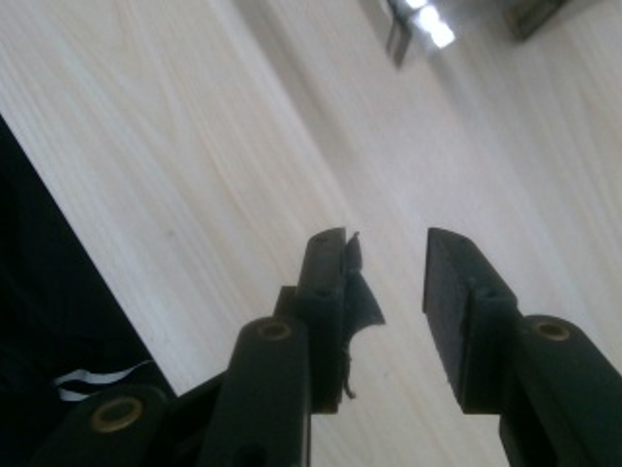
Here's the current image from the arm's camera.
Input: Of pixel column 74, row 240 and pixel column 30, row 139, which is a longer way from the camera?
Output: pixel column 74, row 240
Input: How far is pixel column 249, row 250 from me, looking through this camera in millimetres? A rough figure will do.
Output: 212 millimetres
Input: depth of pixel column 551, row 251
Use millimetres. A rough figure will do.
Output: 211 millimetres
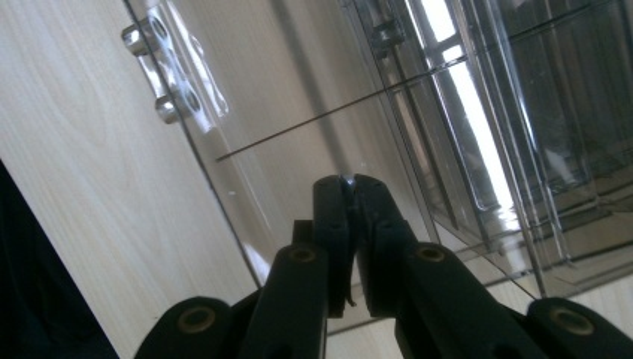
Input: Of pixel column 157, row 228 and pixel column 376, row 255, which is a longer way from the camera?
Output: pixel column 157, row 228
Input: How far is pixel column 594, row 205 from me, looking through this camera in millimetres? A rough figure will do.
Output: 211 millimetres
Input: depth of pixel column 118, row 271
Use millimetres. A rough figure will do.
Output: 217 millimetres
